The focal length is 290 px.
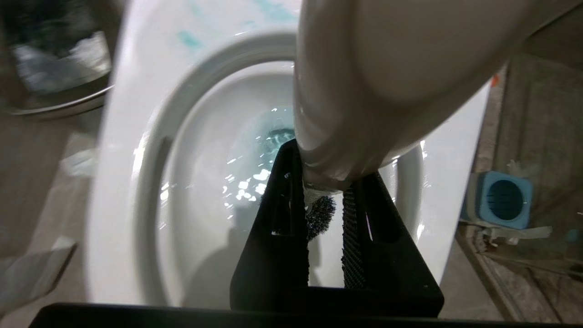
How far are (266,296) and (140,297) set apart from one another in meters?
0.257

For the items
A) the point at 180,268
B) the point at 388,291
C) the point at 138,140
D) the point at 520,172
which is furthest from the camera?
the point at 520,172

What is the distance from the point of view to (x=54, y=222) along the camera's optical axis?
2.144 ft

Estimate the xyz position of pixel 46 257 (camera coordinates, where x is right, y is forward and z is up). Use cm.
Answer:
(-47.6, 56.1, -18.3)

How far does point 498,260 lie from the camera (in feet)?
2.128

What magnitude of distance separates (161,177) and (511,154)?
787 mm

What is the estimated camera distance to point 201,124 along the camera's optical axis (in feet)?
1.212

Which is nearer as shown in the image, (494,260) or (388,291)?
(388,291)

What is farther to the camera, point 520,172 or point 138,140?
point 520,172

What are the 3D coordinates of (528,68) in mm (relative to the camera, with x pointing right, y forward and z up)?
(621, 764, 249)

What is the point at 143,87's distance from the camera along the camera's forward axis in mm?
284

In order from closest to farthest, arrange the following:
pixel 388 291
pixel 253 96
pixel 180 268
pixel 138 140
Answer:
pixel 388 291 < pixel 138 140 < pixel 180 268 < pixel 253 96

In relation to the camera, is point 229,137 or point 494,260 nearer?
point 229,137

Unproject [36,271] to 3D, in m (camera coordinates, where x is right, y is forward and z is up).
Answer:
(-0.478, 0.542, -0.202)

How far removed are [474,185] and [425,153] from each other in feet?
1.235

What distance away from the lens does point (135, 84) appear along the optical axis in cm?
28.3

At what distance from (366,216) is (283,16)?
275 millimetres

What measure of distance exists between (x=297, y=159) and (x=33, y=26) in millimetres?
587

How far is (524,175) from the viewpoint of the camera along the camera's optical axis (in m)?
0.600

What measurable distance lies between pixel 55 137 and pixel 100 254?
51.8cm

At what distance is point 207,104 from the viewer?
360mm

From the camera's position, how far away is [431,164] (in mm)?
308

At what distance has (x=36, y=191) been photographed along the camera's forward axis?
62.0 cm
